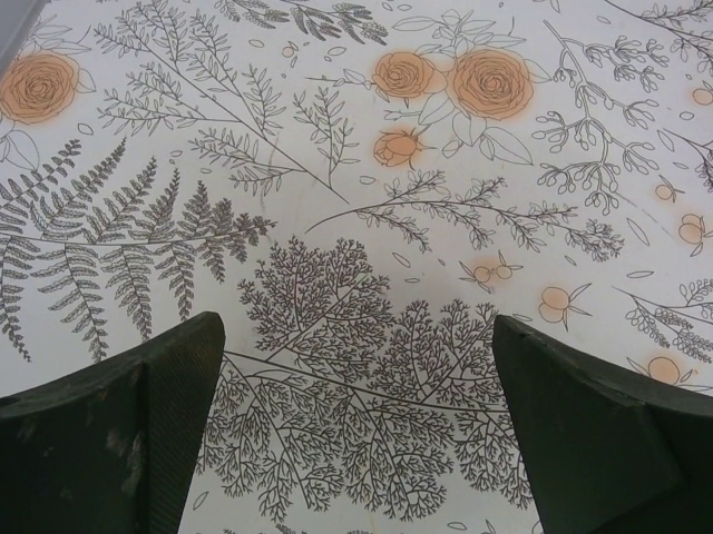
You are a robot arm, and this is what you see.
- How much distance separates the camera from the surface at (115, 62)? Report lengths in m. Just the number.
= 0.212
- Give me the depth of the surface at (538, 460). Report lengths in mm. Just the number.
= 109
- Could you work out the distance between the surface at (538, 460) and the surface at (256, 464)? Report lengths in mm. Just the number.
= 100
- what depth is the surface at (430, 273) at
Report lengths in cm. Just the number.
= 17.9
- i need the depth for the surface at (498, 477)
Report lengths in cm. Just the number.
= 15.8
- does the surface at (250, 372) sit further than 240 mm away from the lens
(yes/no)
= No
